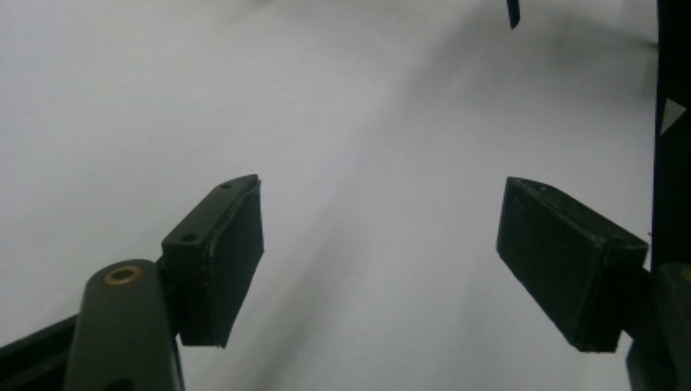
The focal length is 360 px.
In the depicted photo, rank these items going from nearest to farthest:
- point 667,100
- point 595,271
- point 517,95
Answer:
point 595,271, point 517,95, point 667,100

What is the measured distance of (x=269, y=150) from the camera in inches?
7.35

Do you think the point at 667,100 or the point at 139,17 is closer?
the point at 139,17

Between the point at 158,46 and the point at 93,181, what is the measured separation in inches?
3.79

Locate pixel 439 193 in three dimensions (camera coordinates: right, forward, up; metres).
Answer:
(0.051, 0.193, 0.002)

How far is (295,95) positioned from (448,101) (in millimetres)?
99

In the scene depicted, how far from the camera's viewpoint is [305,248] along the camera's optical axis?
6.42 inches

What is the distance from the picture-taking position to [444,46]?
260 millimetres

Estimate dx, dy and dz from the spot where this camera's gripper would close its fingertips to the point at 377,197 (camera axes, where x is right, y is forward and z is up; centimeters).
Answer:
(0.7, 7.3, 0.1)

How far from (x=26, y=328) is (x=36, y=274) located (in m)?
0.02

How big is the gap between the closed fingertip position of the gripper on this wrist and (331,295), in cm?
6.2

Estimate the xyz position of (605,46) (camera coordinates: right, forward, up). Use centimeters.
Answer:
(22.2, 29.9, 12.8)

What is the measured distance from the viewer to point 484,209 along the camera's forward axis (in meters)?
0.19

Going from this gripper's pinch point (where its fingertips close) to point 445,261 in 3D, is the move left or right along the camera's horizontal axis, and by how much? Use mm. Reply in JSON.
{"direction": "right", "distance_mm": 39}

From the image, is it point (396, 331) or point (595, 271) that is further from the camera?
point (396, 331)

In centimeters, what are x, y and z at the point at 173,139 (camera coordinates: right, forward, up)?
(-8.8, 17.9, 2.9)

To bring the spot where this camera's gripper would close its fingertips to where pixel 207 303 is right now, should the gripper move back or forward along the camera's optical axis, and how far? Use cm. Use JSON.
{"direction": "back", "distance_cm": 3.9}

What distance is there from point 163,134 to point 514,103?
22.0cm

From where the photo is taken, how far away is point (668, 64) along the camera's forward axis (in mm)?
306

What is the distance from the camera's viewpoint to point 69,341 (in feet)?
0.20

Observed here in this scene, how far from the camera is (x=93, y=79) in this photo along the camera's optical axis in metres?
0.19

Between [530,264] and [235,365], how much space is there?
0.11 meters

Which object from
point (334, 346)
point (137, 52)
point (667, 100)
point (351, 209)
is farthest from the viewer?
point (667, 100)

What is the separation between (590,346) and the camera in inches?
2.90

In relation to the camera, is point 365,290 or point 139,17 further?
point 139,17

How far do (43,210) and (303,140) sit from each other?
4.75 inches

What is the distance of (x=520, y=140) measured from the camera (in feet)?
0.74
